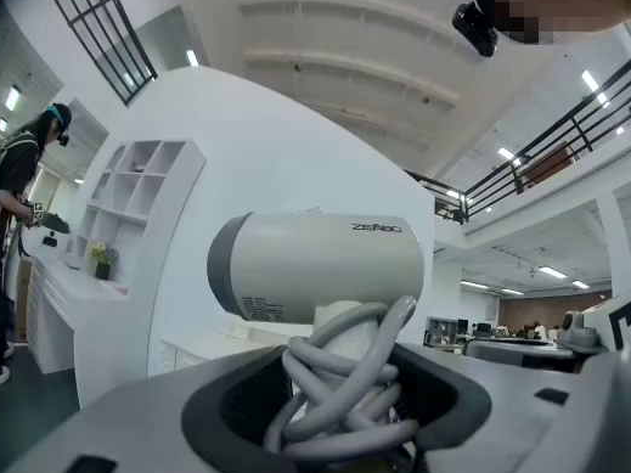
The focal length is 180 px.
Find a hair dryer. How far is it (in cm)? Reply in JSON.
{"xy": [316, 266], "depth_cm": 10.3}
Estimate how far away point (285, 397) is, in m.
0.092
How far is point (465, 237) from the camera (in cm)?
345.3
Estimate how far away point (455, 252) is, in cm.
363.0
